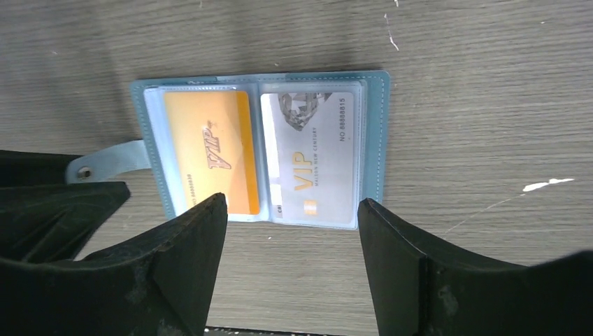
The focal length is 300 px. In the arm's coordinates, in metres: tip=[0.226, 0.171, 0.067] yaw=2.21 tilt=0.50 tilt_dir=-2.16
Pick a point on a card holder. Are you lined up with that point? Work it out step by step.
Card holder: pixel (270, 139)
Going straight down, the gripper lands at: (306, 168)
Error right in the picture ≈ -0.022 m
Error up in the picture ≈ 0.017 m
Picture right, in the arm's axes = (cos(yaw), sin(yaw)) = (cos(2.21), sin(2.21)) = (-0.597, 0.803)
Picture up, in the arm's axes = (-sin(yaw), cos(yaw)) = (-0.803, -0.597)
Move = error right × picture right + error up × picture up = -0.022 × (-0.597, 0.803) + 0.017 × (-0.803, -0.597) = (-0.001, -0.028) m
Goal = tip + move = (0.226, 0.171) + (-0.001, -0.028) = (0.225, 0.143) m
Length of the move = √((-0.001)² + (-0.028)²) = 0.028 m
Lined up (within 0.02 m)? 0.028 ≥ 0.02, so no
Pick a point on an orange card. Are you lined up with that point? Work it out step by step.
Orange card: pixel (208, 115)
Going straight down, the gripper lands at: (306, 168)
Error right in the picture ≈ -0.062 m
Error up in the picture ≈ 0.031 m
Picture right, in the arm's axes = (cos(yaw), sin(yaw)) = (cos(2.21), sin(2.21)) = (-0.597, 0.803)
Picture up, in the arm's axes = (-sin(yaw), cos(yaw)) = (-0.803, -0.597)
Move = error right × picture right + error up × picture up = -0.062 × (-0.597, 0.803) + 0.031 × (-0.803, -0.597) = (0.012, -0.068) m
Goal = tip + move = (0.226, 0.171) + (0.012, -0.068) = (0.238, 0.103) m
Length of the move = √(0.012² + (-0.068)²) = 0.069 m
Lined up (within 0.02 m)? 0.069 ≥ 0.02, so no
